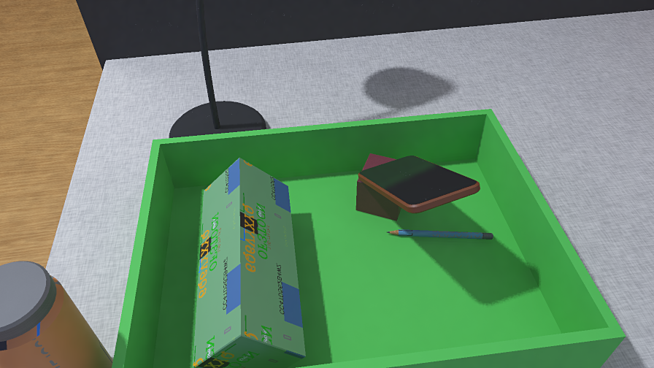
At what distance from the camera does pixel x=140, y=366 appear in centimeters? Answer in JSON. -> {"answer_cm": 42.7}
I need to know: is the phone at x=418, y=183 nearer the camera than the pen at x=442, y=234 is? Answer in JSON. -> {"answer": true}
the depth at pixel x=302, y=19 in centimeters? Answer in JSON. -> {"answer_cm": 84.4}
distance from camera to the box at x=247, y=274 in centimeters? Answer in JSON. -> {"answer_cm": 42.8}
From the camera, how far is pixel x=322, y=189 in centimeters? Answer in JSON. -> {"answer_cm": 61.9}
